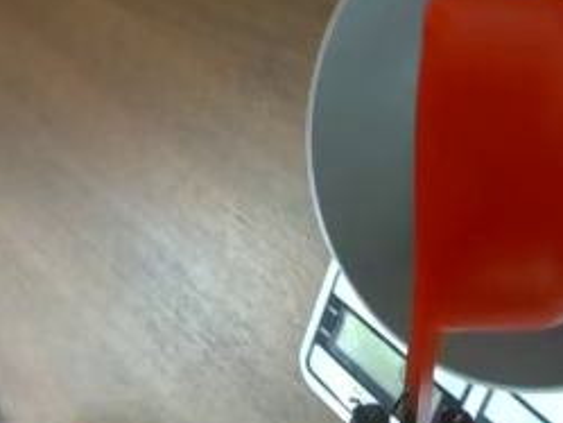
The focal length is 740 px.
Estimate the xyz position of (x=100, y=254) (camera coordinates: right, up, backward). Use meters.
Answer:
(-0.097, -0.023, -0.435)

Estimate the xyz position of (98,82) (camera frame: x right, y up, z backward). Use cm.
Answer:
(-9.9, 7.3, -43.4)

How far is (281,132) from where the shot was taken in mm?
333

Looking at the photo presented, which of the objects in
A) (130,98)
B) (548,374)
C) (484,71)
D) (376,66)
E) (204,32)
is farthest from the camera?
(130,98)

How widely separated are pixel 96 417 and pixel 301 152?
0.212 m

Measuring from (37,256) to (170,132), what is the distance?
0.477 feet

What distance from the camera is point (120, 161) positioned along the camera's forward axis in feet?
1.379

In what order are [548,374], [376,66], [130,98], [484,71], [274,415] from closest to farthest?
[484,71] < [548,374] < [376,66] < [274,415] < [130,98]

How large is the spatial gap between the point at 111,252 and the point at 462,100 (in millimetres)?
345

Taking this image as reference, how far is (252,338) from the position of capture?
34.8 centimetres

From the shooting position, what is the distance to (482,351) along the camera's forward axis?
17.3 cm

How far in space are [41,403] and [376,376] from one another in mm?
277

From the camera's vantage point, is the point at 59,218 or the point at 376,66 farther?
the point at 59,218

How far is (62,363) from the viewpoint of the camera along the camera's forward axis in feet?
1.523

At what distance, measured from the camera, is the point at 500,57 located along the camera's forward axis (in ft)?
0.344

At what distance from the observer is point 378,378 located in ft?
0.895

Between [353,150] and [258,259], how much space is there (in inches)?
5.83

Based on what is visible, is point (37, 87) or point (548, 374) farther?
point (37, 87)

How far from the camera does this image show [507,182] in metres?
0.102

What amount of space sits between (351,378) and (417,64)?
0.132 meters

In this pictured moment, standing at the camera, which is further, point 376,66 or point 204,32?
point 204,32

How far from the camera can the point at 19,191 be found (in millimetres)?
497

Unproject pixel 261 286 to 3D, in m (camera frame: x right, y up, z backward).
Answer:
(-0.007, -0.034, -0.344)
